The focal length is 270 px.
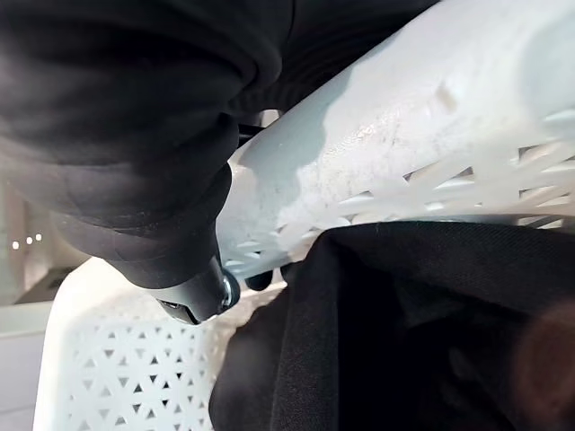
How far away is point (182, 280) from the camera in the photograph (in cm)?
7.9

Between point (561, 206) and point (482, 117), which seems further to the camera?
point (561, 206)

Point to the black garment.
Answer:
[403,331]

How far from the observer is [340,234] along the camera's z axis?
0.10 m

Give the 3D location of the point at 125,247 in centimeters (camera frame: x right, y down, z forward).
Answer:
(-3.6, 0.5, 6.3)

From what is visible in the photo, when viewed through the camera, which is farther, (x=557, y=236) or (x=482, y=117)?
(x=557, y=236)

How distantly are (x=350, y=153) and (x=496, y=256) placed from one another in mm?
56

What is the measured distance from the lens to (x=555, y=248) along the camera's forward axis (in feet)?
0.25

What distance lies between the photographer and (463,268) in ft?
0.28

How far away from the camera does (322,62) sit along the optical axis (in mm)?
76

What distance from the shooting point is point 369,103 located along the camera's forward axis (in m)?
0.07

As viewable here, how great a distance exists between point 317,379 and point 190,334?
0.469ft

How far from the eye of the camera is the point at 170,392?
0.19 m

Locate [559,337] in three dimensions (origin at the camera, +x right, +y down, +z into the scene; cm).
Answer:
(8.0, 3.2, 7.5)

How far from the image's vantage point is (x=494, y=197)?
76mm

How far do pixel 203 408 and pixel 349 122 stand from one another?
21.9 cm

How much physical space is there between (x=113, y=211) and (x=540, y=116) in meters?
0.09
